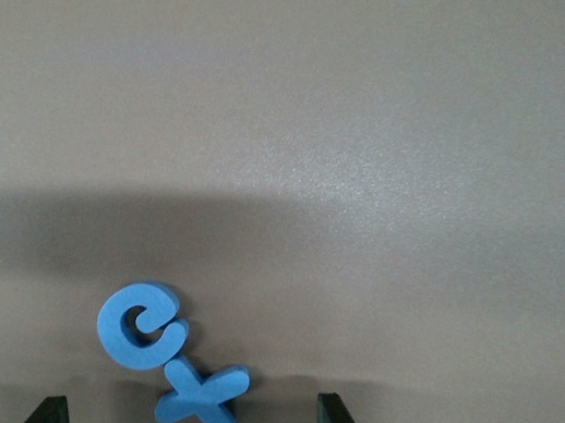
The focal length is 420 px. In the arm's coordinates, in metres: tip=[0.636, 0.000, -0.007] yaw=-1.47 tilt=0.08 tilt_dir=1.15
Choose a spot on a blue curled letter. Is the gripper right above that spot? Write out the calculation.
Blue curled letter: pixel (135, 354)
Spot straight below the gripper: (193, 401)
Gap right in the image: about -0.020 m
Gap up in the image: about 0.021 m
Image right, in the arm's axes = (cos(yaw), sin(yaw)) = (cos(-1.47), sin(-1.47)) = (0.101, -0.995)
Image up, in the arm's axes = (-sin(yaw), cos(yaw)) = (0.995, 0.101)
Move = gap right * image right + gap up * image up = -0.020 * (0.101, -0.995) + 0.021 * (0.995, 0.101) = (0.019, 0.022) m
Goal = tip + move = (0.636, 0.000) + (0.019, 0.022) = (0.655, 0.022) m
Distance to move = sqrt(0.019^2 + 0.022^2) = 0.029 m
Lined up (within 0.02 m)? 0.029 >= 0.02, so no
